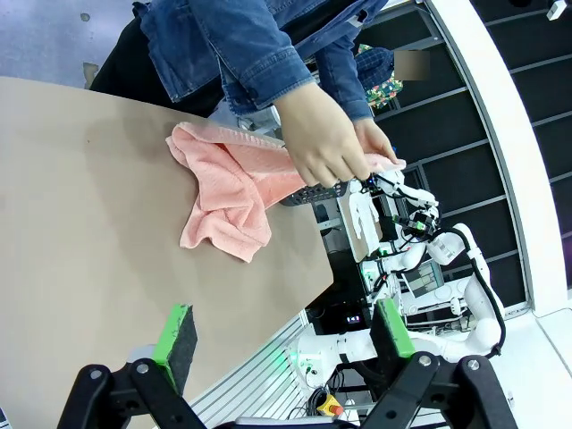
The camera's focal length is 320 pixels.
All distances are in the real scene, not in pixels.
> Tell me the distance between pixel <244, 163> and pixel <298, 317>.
about 2 feet
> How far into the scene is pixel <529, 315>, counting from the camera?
about 11 feet
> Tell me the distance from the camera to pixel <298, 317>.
about 4 feet
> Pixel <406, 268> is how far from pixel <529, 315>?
about 10 feet
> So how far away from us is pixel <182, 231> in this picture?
about 2 feet
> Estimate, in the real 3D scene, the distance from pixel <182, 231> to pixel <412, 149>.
about 14 feet
